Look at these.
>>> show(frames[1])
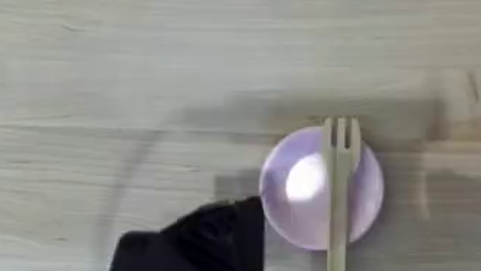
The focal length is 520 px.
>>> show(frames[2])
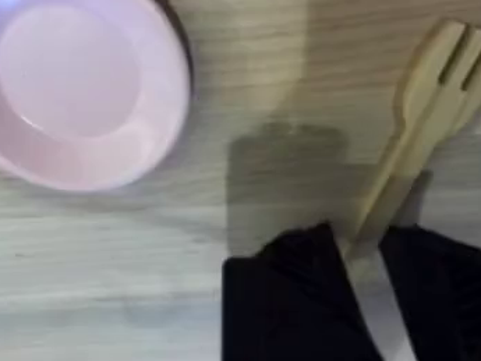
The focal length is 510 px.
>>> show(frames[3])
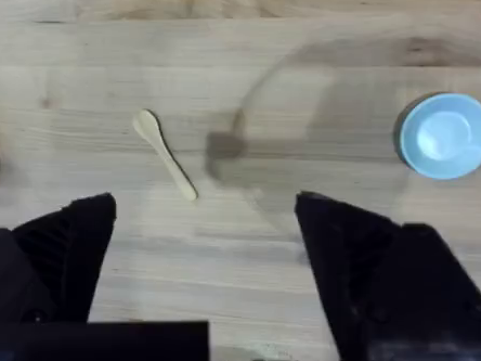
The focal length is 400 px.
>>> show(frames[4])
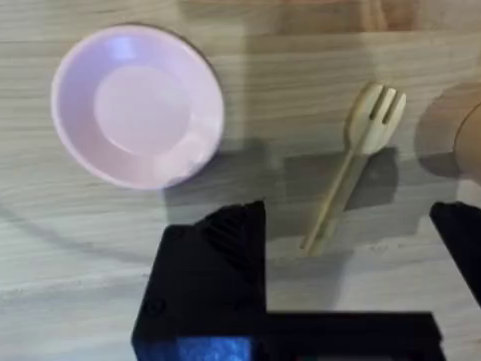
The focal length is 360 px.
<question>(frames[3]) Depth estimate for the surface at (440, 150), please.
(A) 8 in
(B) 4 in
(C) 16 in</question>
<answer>(C)</answer>
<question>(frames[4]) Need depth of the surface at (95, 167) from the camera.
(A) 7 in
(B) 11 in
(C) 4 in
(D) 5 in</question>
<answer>(A)</answer>
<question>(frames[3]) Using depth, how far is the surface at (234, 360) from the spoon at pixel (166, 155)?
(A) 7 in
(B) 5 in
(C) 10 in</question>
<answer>(C)</answer>
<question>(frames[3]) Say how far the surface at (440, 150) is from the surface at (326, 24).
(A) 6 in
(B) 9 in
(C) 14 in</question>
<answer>(A)</answer>
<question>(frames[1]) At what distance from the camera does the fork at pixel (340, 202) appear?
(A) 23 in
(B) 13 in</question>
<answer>(B)</answer>
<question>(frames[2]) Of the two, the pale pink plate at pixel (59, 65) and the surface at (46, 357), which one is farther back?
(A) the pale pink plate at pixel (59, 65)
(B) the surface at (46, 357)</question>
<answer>(B)</answer>
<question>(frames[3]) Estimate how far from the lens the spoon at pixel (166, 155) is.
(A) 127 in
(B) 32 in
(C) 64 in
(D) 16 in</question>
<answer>(D)</answer>
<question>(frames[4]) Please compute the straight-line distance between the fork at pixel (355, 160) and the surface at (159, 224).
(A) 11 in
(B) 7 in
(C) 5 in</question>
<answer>(C)</answer>
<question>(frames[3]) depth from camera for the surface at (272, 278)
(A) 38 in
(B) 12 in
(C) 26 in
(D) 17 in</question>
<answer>(D)</answer>
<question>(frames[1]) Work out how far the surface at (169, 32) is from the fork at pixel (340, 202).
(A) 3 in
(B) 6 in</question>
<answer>(B)</answer>
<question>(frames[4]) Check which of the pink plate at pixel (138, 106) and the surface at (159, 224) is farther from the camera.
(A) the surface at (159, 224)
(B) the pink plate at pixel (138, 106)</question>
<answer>(A)</answer>
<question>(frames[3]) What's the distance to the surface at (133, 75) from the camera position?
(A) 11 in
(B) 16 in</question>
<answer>(B)</answer>
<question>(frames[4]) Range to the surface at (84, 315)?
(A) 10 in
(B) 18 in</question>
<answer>(A)</answer>
